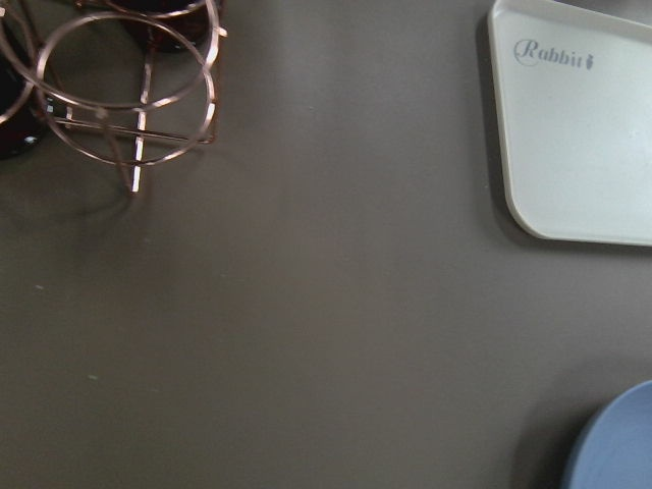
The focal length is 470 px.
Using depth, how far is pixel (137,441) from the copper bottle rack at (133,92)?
23.0 cm
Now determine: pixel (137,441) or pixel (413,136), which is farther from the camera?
Pixel (413,136)
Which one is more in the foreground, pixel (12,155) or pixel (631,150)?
Pixel (12,155)
